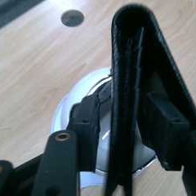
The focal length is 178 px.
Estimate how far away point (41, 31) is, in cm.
36.3
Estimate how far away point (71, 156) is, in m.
0.062
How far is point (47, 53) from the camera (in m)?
0.344
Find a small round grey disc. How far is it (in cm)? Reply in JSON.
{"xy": [72, 16], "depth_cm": 38.1}
